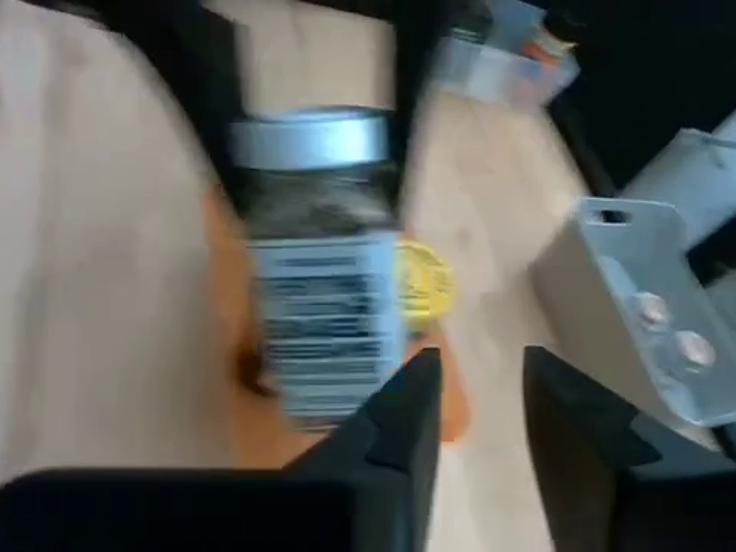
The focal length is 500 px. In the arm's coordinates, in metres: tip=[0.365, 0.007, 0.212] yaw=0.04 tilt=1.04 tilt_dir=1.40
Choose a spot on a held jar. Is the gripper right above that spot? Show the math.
Held jar: pixel (315, 292)
Where the gripper would land: (318, 535)
Offset right in the picture ~ -0.037 m
Offset up in the picture ~ 0.034 m
Picture right, in the arm's axes = (cos(yaw), sin(yaw)) = (cos(0.04), sin(0.04)) = (0.999, 0.040)
Picture up, in the arm's axes = (-sin(yaw), cos(yaw)) = (-0.040, 0.999)
Move = offset right * picture right + offset up * picture up = -0.037 * (0.999, 0.040) + 0.034 * (-0.040, 0.999) = (-0.038, 0.032) m
New position = tip + move = (0.365, 0.007) + (-0.038, 0.032) = (0.327, 0.039) m
Length of the move = sqrt((-0.038)**2 + 0.032**2) = 0.050 m
Lined up (within 0.02 m)? 0.050 >= 0.02, so no
